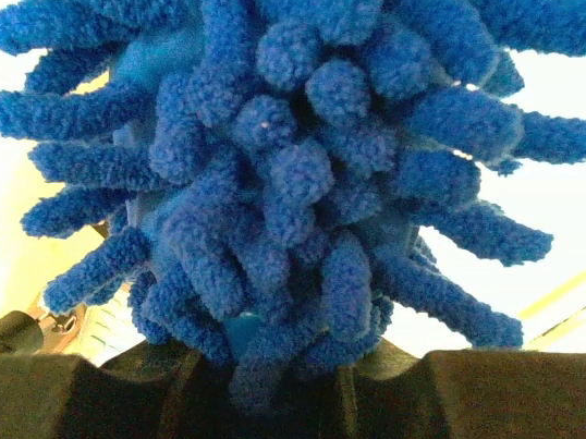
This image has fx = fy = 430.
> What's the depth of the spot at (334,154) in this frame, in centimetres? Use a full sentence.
In this image, the depth of the spot at (334,154) is roughly 7.0 cm.
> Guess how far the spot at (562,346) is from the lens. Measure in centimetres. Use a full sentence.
The spot at (562,346) is at a depth of 22.3 cm.
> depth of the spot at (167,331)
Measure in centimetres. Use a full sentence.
From the lens, the spot at (167,331) is about 9.2 cm away.
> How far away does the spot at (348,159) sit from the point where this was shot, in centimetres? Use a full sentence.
The z-distance from the camera to the spot at (348,159) is 6.9 cm.
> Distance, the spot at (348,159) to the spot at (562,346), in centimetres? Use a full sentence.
The segment joining the spot at (348,159) and the spot at (562,346) has a length of 21.5 cm.
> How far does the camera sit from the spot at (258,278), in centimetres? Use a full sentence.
Along the camera's viewing axis, the spot at (258,278) is 7.2 cm out.
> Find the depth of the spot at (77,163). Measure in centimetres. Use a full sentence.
The camera sees the spot at (77,163) at a depth of 7.0 cm.
